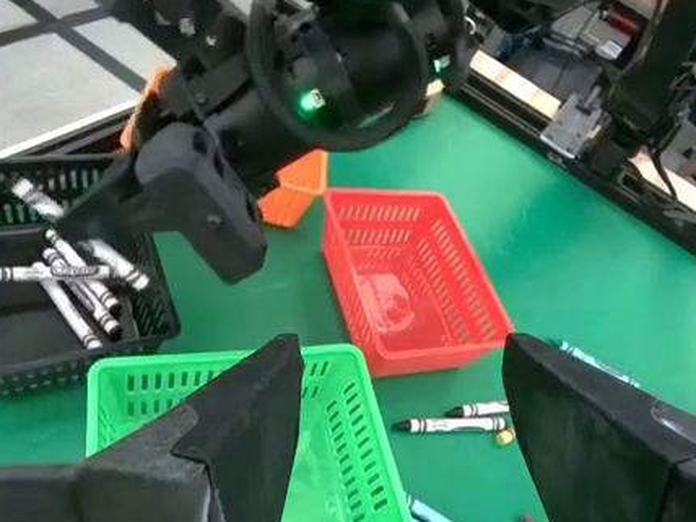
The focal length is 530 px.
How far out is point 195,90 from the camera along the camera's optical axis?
23.3cm

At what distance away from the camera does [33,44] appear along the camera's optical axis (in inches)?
65.85

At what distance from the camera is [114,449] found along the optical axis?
0.202ft

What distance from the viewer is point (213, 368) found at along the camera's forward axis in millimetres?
300

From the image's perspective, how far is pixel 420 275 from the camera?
0.481 m

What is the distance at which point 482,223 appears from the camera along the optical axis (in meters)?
0.564

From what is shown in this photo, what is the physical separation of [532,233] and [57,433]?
1.597 feet

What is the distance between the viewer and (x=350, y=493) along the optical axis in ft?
1.036

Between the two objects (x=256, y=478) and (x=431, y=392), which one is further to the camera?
(x=431, y=392)

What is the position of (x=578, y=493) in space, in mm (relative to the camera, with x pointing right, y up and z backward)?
(34, -34, -76)

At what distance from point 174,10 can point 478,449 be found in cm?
33.9

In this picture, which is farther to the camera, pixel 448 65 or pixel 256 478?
pixel 448 65

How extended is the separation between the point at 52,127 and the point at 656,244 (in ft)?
4.950

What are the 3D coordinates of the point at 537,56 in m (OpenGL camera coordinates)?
(0.831, 0.899, -2.302)

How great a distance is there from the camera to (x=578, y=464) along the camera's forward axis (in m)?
0.076

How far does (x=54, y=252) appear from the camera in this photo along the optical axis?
1.166 ft

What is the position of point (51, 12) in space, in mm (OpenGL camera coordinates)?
(-1013, 849, -1802)

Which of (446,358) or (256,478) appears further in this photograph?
(446,358)

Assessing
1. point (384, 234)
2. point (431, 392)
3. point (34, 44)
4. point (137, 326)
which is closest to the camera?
point (137, 326)

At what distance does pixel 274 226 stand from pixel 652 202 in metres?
0.504

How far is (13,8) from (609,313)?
2049 mm

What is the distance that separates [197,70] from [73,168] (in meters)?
0.176

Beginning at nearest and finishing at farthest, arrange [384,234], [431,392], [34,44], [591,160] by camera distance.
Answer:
[431,392]
[384,234]
[591,160]
[34,44]
